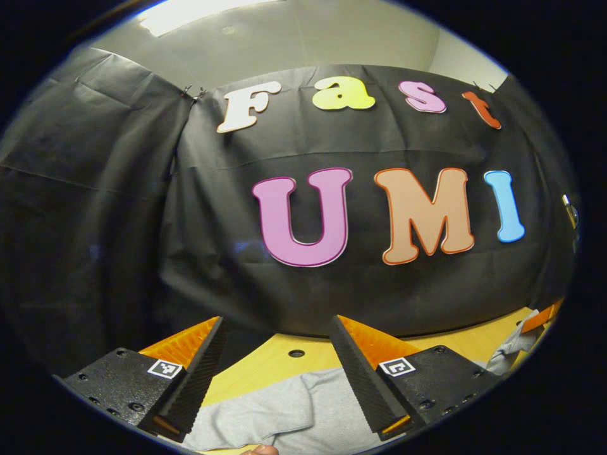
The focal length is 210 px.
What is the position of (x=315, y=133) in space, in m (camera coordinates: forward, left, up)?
(0.624, -0.049, 0.366)

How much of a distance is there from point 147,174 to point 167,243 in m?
0.303

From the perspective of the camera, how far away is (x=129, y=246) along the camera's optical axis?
0.460 meters

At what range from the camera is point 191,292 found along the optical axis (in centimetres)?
63.2

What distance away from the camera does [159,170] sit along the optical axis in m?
0.590

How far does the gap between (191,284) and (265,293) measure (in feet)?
0.937

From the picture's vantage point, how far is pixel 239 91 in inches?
28.51

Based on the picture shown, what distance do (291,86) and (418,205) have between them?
73.9 cm

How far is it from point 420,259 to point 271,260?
0.466 metres

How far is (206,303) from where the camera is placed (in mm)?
642

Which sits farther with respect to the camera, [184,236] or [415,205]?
[184,236]

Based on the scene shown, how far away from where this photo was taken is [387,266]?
0.553m

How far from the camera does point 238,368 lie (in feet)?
1.364

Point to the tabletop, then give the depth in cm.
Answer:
[296, 353], 51.9 cm

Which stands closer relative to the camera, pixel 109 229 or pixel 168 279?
pixel 109 229

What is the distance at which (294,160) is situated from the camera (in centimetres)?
62.4

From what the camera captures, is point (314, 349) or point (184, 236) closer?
point (314, 349)

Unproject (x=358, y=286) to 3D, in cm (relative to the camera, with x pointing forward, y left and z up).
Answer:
(57.6, -17.2, -20.1)
